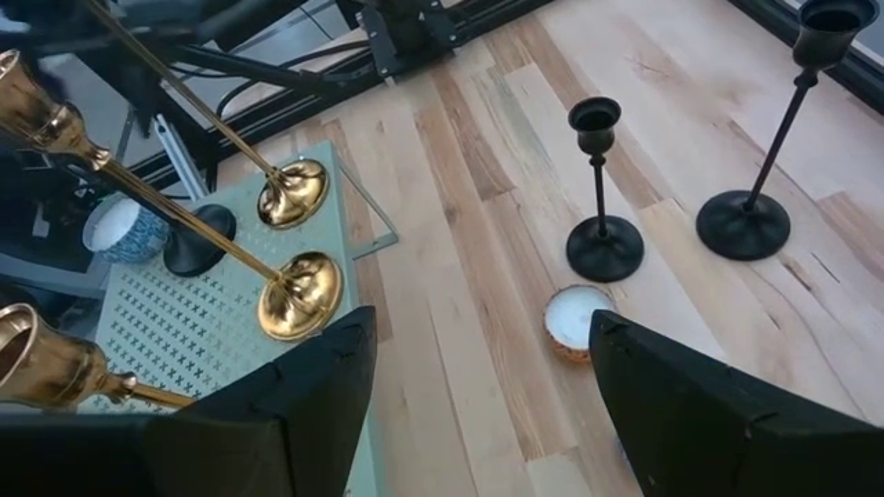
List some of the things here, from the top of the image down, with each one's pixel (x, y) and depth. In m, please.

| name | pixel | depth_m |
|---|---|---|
| gold candlestick | [294, 192] | 0.353 |
| black candlestick | [746, 225] | 0.371 |
| blue patterned bowl | [119, 229] | 0.371 |
| black candlestick | [602, 247] | 0.403 |
| black candlestick | [187, 253] | 0.363 |
| gold candlestick | [43, 367] | 0.133 |

